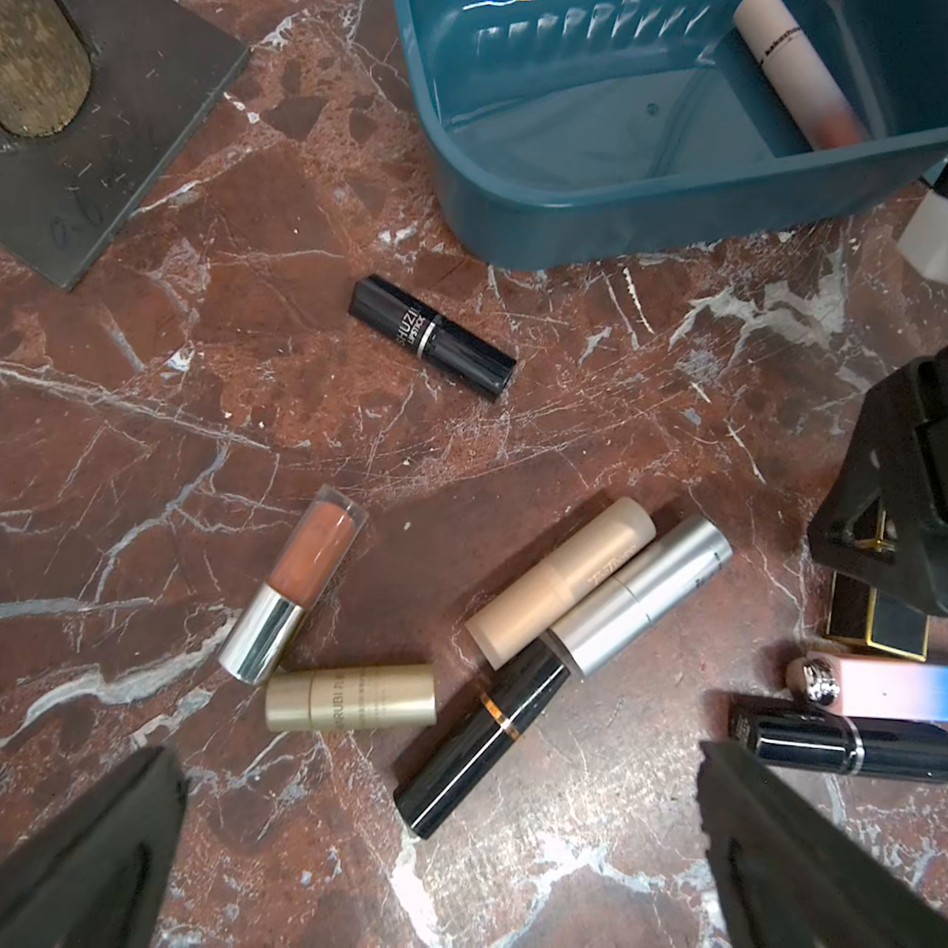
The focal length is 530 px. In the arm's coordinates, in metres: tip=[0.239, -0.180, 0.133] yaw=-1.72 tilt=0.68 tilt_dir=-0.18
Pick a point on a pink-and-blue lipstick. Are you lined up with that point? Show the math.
Pink-and-blue lipstick: at (920, 695)
Where the gripper would land if lowered straight down: (428, 677)
Error right in the picture ≈ 0.186 m
Error up in the picture ≈ -0.007 m
Picture right, in the arm's axes = (cos(yaw), sin(yaw)) = (cos(-1.72), sin(-1.72)) = (-0.149, -0.989)
Picture up, in the arm's axes = (-sin(yaw), cos(yaw)) = (0.989, -0.149)
Move = error right · picture right + error up · picture up = 0.186 · (-0.149, -0.989) + (-0.007) · (0.989, -0.149) = (-0.035, -0.183) m
Target = tip + move = (0.239, -0.180) + (-0.035, -0.183) = (0.204, -0.363) m
Length of the move = √((-0.035)² + (-0.183)²) = 0.186 m
Lined up (within 0.02 m)? 0.186 ≥ 0.02, so no
